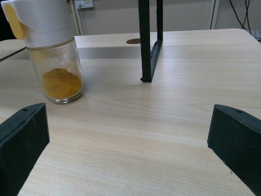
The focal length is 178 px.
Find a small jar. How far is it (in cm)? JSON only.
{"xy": [49, 53], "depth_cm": 25.7}
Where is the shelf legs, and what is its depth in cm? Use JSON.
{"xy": [147, 42], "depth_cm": 27.9}
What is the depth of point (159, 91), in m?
0.29
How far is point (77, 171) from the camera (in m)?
0.18
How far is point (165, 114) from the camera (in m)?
0.24
